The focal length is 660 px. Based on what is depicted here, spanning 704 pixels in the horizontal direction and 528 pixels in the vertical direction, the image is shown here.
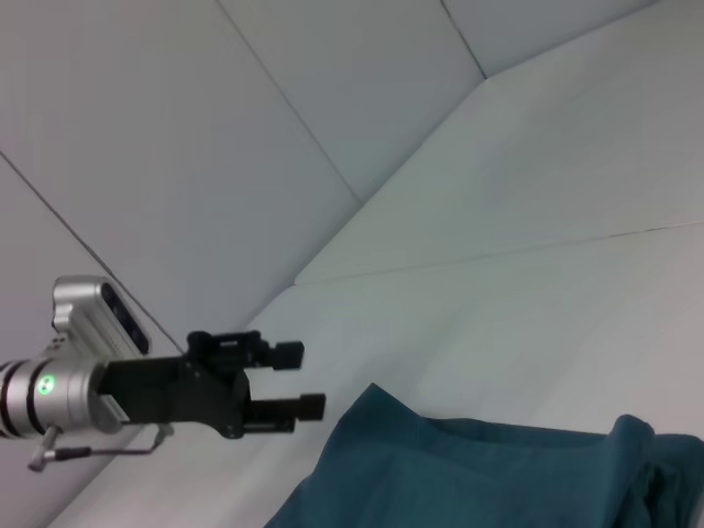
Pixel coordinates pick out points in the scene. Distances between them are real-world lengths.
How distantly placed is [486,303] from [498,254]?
80 mm

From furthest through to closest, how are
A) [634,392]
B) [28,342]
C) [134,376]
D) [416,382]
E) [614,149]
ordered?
[28,342] → [614,149] → [416,382] → [134,376] → [634,392]

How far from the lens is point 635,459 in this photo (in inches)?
13.76

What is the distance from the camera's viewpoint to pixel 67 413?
461 millimetres

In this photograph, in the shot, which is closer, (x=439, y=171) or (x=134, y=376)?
(x=134, y=376)

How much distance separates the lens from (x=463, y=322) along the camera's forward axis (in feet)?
1.93

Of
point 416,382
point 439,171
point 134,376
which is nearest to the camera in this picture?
point 134,376

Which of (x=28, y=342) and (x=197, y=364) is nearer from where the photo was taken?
(x=197, y=364)

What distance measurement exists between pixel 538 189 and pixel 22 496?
72.1 cm

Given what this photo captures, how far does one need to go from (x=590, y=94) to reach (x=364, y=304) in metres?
0.41

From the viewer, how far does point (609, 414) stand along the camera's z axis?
15.39 inches

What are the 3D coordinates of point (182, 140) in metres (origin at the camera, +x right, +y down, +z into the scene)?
(-0.252, -0.181, 0.958)

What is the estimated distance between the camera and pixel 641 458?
34.5cm

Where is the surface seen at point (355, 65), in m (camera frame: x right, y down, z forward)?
(-0.004, -0.335, 1.111)

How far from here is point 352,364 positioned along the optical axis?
2.161 ft

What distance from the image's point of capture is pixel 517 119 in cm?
96.9

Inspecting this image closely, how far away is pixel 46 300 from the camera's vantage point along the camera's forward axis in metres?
0.86

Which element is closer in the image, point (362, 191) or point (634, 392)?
point (634, 392)

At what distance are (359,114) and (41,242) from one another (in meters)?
0.53

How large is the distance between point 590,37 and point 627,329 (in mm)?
775

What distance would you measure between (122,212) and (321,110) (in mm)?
358

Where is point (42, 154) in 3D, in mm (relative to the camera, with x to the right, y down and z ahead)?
(-406, -144, 864)

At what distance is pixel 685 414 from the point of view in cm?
35.8
